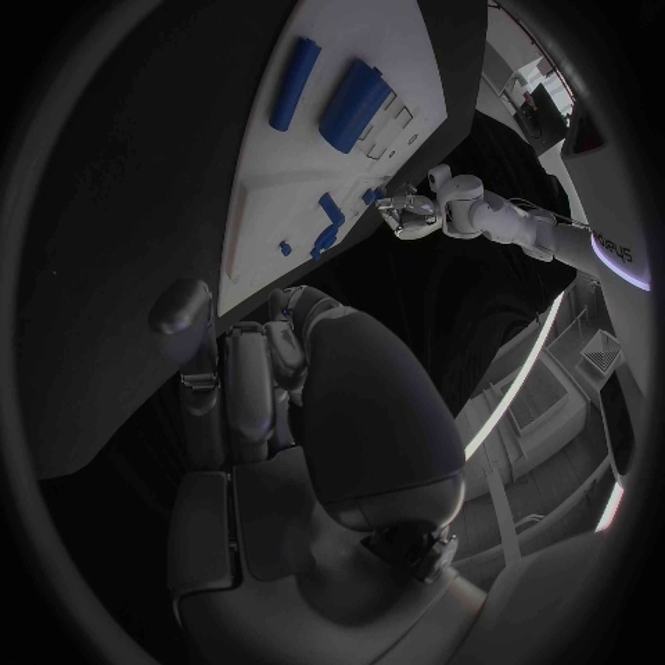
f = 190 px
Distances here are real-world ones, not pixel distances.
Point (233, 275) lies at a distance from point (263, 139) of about 4.7 in.
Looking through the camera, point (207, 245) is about 5.7 in away.
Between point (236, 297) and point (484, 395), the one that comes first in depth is point (236, 297).
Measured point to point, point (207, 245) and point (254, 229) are 1.8 in apart.
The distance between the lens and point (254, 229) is 6.1 in.
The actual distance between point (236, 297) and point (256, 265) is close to 3.3 in.
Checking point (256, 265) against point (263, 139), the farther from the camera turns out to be point (256, 265).
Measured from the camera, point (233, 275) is 7.3 in away.
